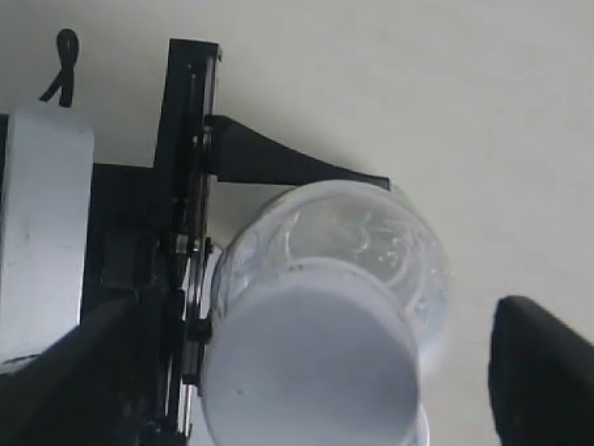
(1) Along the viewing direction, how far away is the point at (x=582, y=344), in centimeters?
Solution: 9.9
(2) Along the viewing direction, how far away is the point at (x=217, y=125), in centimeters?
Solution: 24.7
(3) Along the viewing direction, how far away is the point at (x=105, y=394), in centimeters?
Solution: 10.3
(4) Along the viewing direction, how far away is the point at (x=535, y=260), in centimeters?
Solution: 33.7
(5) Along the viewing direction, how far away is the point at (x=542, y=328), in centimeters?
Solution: 10.3
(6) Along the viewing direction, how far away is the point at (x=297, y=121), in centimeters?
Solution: 35.7
